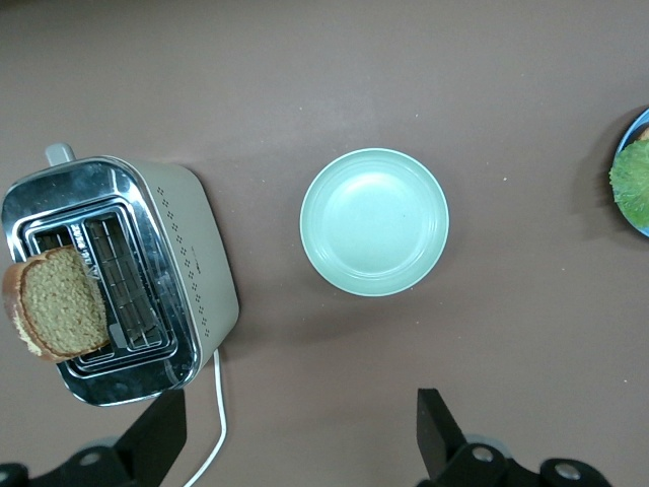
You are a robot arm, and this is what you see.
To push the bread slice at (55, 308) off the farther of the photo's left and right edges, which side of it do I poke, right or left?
Left.

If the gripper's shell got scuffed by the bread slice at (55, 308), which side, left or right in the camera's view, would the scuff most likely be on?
Left.

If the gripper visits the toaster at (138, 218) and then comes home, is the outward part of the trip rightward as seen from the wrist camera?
No.

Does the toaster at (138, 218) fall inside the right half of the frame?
No.

